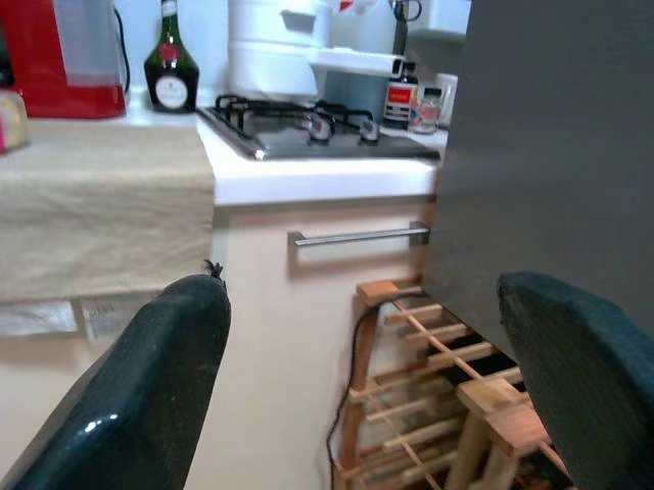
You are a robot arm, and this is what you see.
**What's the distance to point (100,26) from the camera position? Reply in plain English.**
Roughly 62.7 cm from the viewpoint.

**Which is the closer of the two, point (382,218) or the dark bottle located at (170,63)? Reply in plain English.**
Point (382,218), I think.

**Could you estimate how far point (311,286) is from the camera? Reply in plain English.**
That's 55.7 cm.

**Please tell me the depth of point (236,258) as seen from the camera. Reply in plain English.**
Estimated at 49.9 cm.

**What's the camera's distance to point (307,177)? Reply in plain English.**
Maybe 48.9 cm.

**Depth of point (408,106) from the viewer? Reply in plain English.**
87.5 cm or so.

